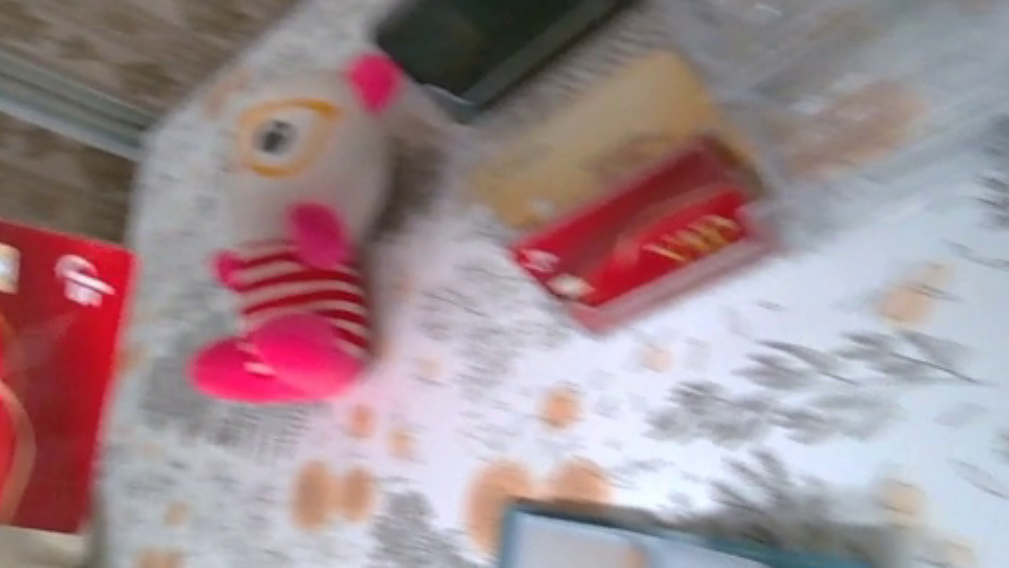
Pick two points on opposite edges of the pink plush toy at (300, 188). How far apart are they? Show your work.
True size: about 18.5 cm
Endpoints: (277, 401), (314, 73)
Size in the image = sqrt((314 - 277)^2 + (401 - 73)^2) = 330 px
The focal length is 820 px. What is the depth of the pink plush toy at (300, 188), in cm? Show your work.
Distance from the camera = focal length * true size / size in the image = 820 * 18.5 / 330 = 46.0 cm
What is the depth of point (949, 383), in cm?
24.0
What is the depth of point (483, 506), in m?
0.370
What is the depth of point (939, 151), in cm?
25.8
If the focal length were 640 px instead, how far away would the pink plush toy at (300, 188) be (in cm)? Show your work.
Distance from the camera = focal length * true size / size in the image = 640 * 18.5 / 330 = 35.9 cm
